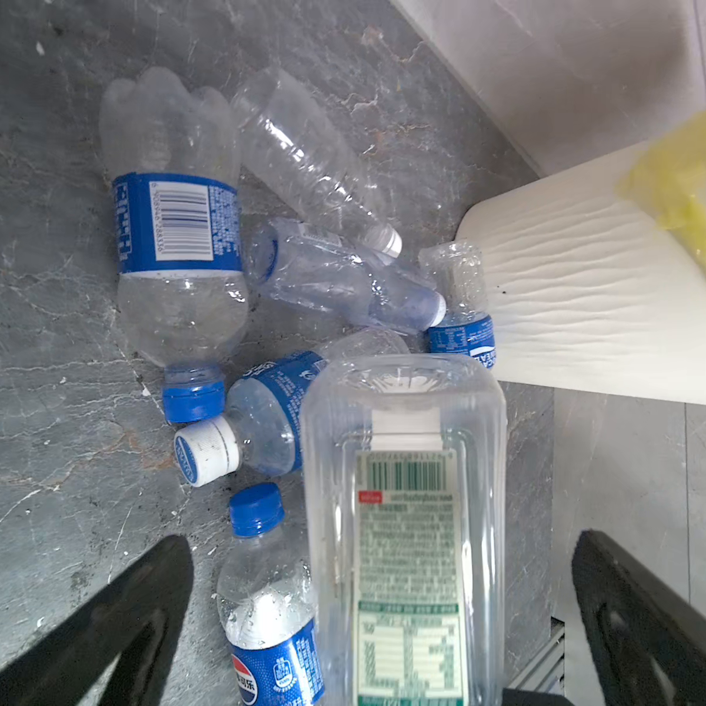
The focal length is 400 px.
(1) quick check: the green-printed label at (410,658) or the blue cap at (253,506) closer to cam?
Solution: The closer one is the green-printed label.
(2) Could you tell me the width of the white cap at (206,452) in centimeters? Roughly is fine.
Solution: 3 cm wide.
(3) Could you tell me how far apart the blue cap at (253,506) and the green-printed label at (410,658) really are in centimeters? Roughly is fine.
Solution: The distance is about 15 cm.
